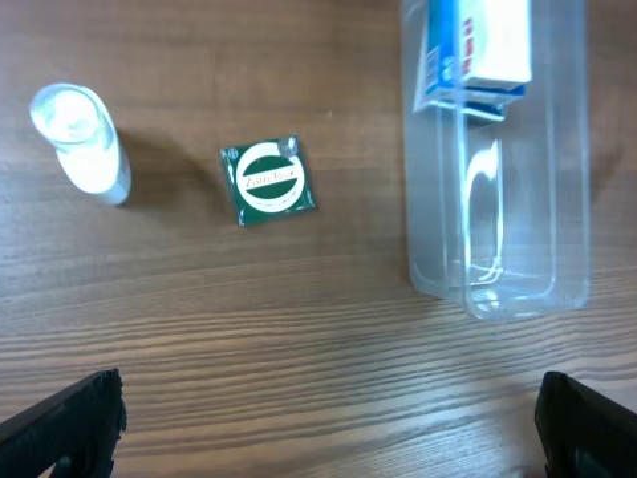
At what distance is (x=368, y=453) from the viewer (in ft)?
1.320

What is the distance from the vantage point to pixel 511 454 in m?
0.452

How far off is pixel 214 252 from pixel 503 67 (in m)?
0.279

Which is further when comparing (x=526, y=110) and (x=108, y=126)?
(x=526, y=110)

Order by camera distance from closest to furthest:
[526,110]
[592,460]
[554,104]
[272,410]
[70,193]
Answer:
1. [592,460]
2. [70,193]
3. [272,410]
4. [554,104]
5. [526,110]

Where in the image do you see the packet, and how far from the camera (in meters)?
(268, 181), 0.352 meters

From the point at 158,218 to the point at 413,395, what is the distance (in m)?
0.287

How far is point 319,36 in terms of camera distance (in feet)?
1.294

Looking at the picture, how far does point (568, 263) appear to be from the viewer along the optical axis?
46.4cm

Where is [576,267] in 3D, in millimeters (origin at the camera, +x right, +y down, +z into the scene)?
(282, 31, 457)

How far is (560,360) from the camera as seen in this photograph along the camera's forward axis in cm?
47.4

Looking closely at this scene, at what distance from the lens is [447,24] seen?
348mm

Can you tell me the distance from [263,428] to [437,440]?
0.178 meters

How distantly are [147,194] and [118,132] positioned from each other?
5.3cm

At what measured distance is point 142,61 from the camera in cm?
34.9

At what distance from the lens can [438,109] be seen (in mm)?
364

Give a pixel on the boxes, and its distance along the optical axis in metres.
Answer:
(481, 47), 0.332 metres

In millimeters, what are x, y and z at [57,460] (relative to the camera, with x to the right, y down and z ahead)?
(-46, 39, 76)

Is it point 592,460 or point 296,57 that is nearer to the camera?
point 592,460
